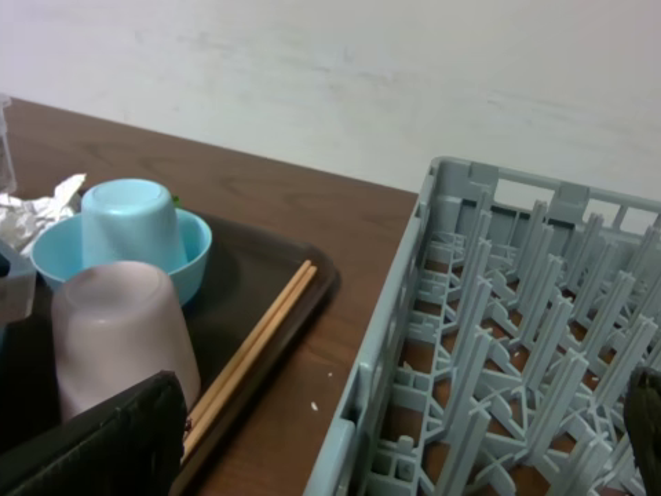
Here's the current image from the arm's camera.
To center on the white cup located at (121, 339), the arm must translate left.
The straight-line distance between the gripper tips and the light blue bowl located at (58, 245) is 0.337 m.
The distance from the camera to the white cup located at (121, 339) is 0.217 m.
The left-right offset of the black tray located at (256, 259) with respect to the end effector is 0.132 m to the left.
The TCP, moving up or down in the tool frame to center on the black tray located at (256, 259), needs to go 0.114 m down.
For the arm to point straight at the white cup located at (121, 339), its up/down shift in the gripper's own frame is 0.061 m down.
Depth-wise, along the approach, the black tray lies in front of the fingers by 0.302 m.
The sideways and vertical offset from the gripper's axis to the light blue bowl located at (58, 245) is 0.247 m to the left and 0.063 m down.
